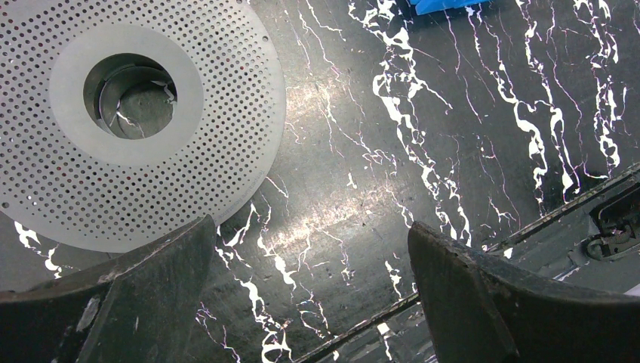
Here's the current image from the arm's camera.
Between point <22, 116> and point <461, 53>, the one more in the foreground is point <22, 116>.
Point <481, 25> is at a depth of 0.346 metres.
From where the picture was taken, point <561, 218> is about 0.378 metres away.
From the camera's viewpoint, the closer of point <430, 212> and point <196, 285> is point <196, 285>.
Point <506, 123> has a depth from the camera of 0.356 metres.
distance from point <196, 285> to point <430, 212> is roughly 0.265 metres
The estimated distance from point <481, 25> to point <561, 218> is 0.240 metres.
